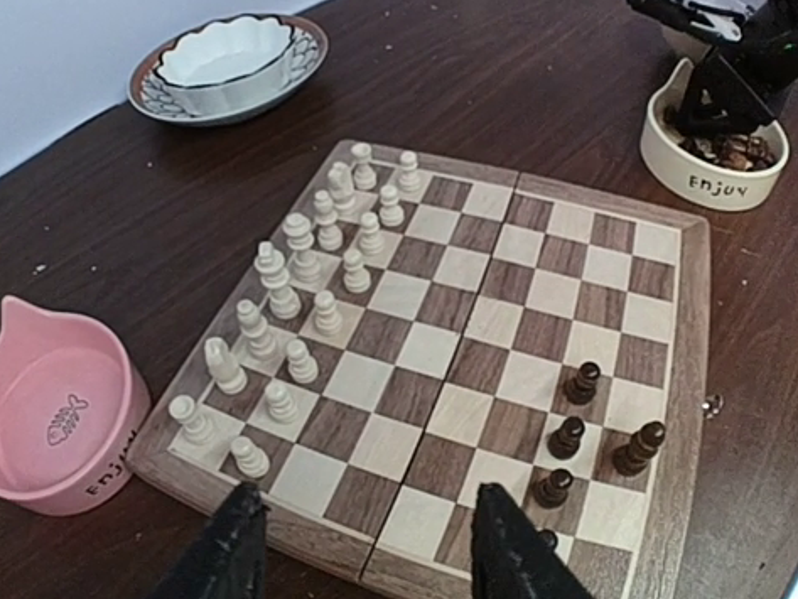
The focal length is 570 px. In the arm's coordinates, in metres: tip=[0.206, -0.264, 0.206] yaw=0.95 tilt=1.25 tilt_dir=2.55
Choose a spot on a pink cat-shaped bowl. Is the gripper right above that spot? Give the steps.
Pink cat-shaped bowl: pixel (48, 414)
Spot straight below the gripper: below the picture
Gap right in the picture ~ -0.222 m
Gap up in the picture ~ 0.106 m
Picture right, in the arm's axes = (cos(yaw), sin(yaw)) = (cos(0.95), sin(0.95)) = (0.582, 0.813)
Picture up, in the arm's axes = (-sin(yaw), cos(yaw)) = (-0.813, 0.582)
Move = gap right * picture right + gap up * picture up = -0.222 * (0.582, 0.813) + 0.106 * (-0.813, 0.582) = (-0.215, -0.119) m
Goal = tip + move = (0.206, -0.264) + (-0.215, -0.119) = (-0.009, -0.383) m
Length of the move = sqrt((-0.215)**2 + (-0.119)**2) = 0.246 m
Lined up (within 0.02 m)? 0.246 >= 0.02, so no
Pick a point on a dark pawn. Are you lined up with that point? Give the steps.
Dark pawn: pixel (631, 456)
Spot straight below the gripper: below the picture
Gap right in the picture ~ 0.110 m
Gap up in the picture ~ 0.061 m
Picture right, in the arm's axes = (cos(yaw), sin(yaw)) = (cos(0.95), sin(0.95)) = (0.582, 0.813)
Picture up, in the arm's axes = (-sin(yaw), cos(yaw)) = (-0.813, 0.582)
Move = gap right * picture right + gap up * picture up = 0.110 * (0.582, 0.813) + 0.061 * (-0.813, 0.582) = (0.014, 0.125) m
Goal = tip + move = (0.206, -0.264) + (0.014, 0.125) = (0.220, -0.139) m
Length of the move = sqrt(0.014**2 + 0.125**2) = 0.126 m
Lined up (within 0.02 m)? 0.126 >= 0.02, so no
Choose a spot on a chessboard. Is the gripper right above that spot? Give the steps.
Chessboard: pixel (512, 279)
Spot straight below the gripper: below the picture
Gap right in the picture ~ 0.071 m
Gap up in the picture ~ 0.187 m
Picture right, in the arm's axes = (cos(yaw), sin(yaw)) = (cos(0.95), sin(0.95)) = (0.582, 0.813)
Picture up, in the arm's axes = (-sin(yaw), cos(yaw)) = (-0.813, 0.582)
Move = gap right * picture right + gap up * picture up = 0.071 * (0.582, 0.813) + 0.187 * (-0.813, 0.582) = (-0.111, 0.167) m
Goal = tip + move = (0.206, -0.264) + (-0.111, 0.167) = (0.095, -0.097) m
Length of the move = sqrt((-0.111)**2 + 0.167**2) = 0.201 m
Lined up (within 0.02 m)? 0.201 >= 0.02, so no
